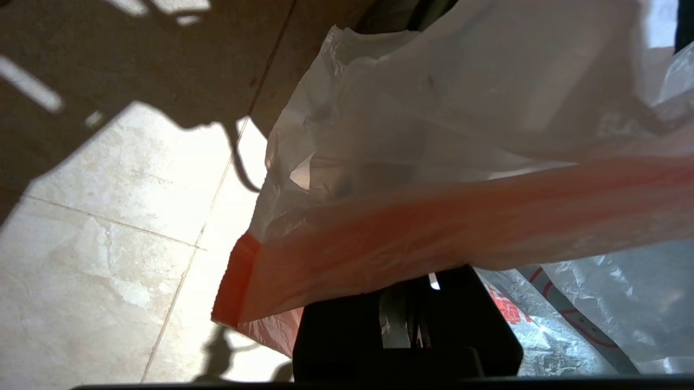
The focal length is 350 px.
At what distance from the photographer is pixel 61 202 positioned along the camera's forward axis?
35.0 cm

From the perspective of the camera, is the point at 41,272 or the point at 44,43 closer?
the point at 44,43

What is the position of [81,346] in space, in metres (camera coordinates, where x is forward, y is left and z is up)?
(0.432, 0.325, -0.183)

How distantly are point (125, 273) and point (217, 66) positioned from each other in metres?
0.256

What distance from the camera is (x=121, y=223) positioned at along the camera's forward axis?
1.213 feet

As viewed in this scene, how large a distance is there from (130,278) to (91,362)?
0.148 metres

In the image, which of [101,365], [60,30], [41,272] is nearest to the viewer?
[60,30]

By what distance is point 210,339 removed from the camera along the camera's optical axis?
0.459m

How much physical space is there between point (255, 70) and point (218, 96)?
0.043 meters

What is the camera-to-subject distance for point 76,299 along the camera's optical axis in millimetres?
402

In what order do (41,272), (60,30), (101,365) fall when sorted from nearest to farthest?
1. (60,30)
2. (41,272)
3. (101,365)

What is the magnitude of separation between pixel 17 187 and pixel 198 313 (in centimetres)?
22.5

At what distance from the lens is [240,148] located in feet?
1.161

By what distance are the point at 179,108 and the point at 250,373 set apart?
1.230 feet

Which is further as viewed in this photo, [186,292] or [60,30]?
[186,292]

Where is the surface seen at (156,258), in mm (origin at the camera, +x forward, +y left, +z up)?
(394, 212, -66)

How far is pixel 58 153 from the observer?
1.079 feet

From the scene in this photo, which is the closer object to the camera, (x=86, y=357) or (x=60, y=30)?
(x=60, y=30)

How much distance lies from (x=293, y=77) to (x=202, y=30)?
8.6 cm

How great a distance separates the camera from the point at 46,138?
322 mm

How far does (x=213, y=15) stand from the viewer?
11.80 inches

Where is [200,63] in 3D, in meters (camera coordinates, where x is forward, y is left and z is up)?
(0.314, 0.130, 0.122)

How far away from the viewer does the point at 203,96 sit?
327 mm
